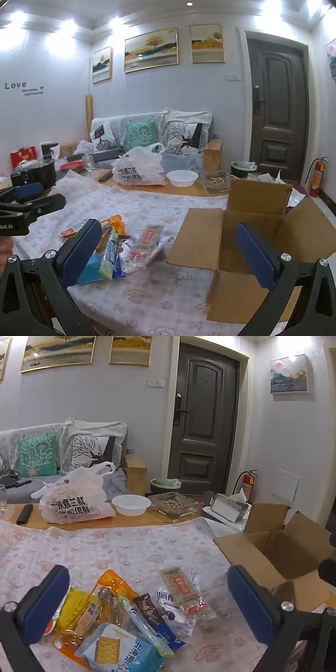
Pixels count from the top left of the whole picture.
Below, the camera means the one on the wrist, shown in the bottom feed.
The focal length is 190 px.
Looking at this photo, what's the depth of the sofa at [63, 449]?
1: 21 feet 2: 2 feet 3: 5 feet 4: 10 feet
3
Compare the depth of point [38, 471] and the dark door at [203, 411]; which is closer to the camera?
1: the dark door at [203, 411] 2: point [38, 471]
2
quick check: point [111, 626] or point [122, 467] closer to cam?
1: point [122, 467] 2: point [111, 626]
2
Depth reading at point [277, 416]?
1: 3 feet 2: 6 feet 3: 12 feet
2
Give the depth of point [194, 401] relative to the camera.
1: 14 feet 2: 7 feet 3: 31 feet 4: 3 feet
2
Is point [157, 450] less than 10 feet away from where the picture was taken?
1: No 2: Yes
2
